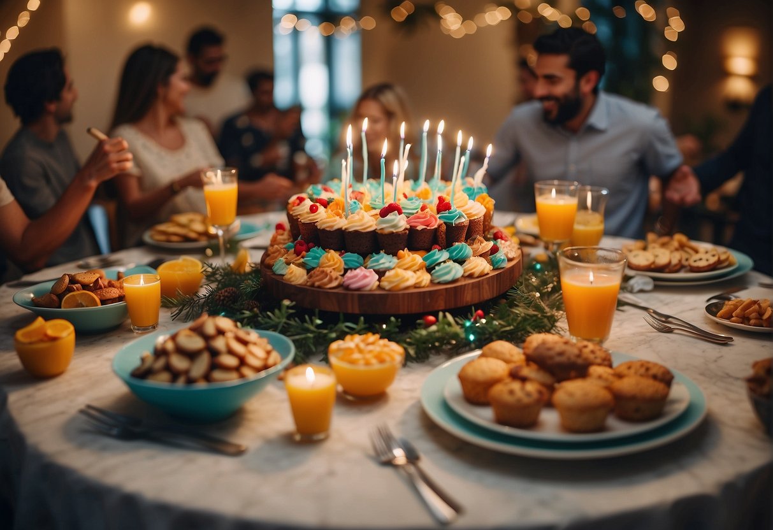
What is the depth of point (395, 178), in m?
2.055
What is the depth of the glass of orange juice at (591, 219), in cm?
253.3
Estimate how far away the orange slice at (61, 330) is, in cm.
161.0
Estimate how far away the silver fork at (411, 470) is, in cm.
119.0
